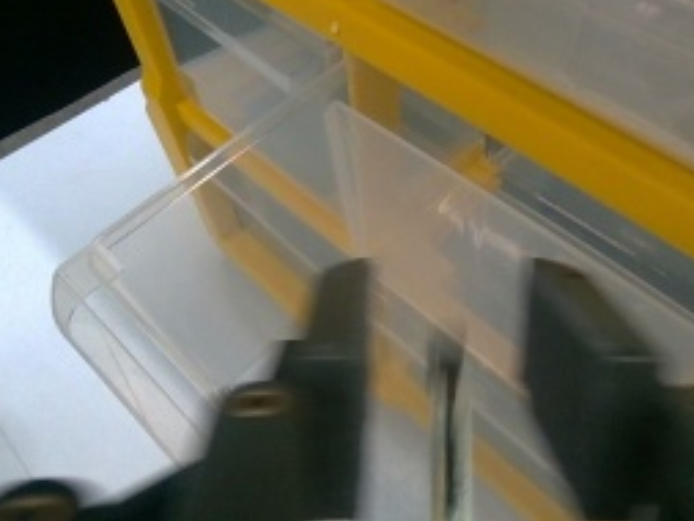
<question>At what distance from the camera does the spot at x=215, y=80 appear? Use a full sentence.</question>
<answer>Along the camera's viewing axis, the spot at x=215, y=80 is 24.1 cm out.</answer>
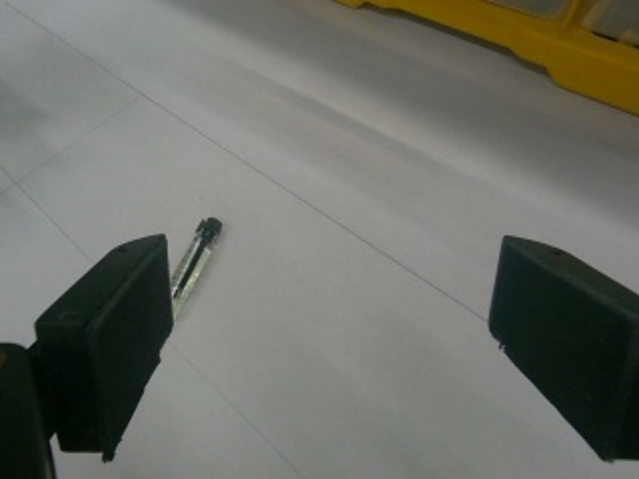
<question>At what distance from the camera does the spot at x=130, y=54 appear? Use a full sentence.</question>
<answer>Along the camera's viewing axis, the spot at x=130, y=54 is 29.4 cm out.</answer>
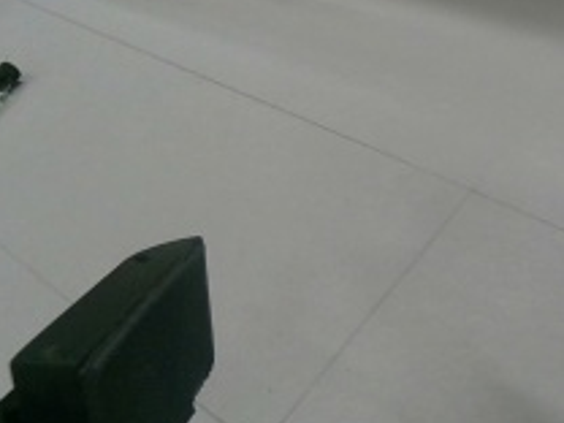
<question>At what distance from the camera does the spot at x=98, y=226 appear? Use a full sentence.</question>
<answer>Along the camera's viewing axis, the spot at x=98, y=226 is 19.9 cm out.</answer>
